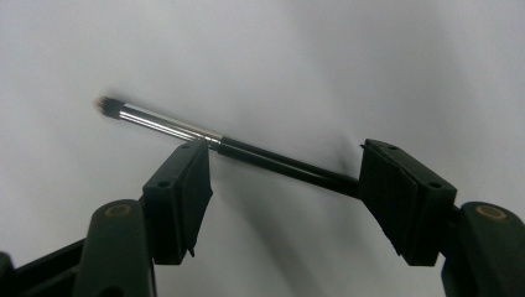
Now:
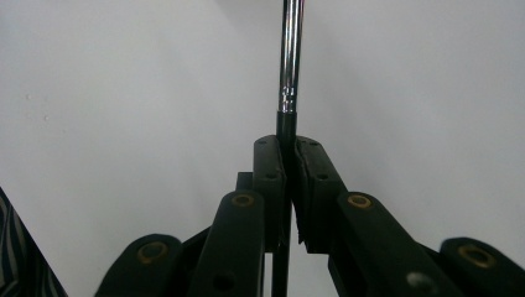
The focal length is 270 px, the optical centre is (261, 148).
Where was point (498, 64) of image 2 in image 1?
out of view
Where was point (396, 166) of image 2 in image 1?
[485, 123]
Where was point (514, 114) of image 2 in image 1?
out of view
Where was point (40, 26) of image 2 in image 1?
out of view
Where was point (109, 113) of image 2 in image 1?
out of view
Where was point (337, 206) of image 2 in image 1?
on the gripper
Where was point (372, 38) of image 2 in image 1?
out of view
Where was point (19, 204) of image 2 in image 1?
out of view
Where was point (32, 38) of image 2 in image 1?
out of view
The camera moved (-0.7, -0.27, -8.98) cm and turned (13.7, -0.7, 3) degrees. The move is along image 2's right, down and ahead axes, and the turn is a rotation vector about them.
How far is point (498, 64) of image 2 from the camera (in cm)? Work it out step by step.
Match in image 1: out of view, so can't triangulate
Depth by eye ≈ 19.9 cm
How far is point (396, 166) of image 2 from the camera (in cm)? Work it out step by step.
Match in image 1: (485, 123)
Lens distortion: small
Corrected for the turn = (485, 123) rotated by (-13.7, 0.7, -3) degrees = (491, 176)
Shift in x = 491 − 396 = 95 px
Pixels from centre = 491 − 261 = 230 px
Depth = (focal length × move right − pixels from centre × move ahead) / shift = (270 × (-0.7) − 230 × (-8.98)) / 95 = (-189 − (-2065.4)) / 95 = 1876.4 / 95 = 19.8 cm
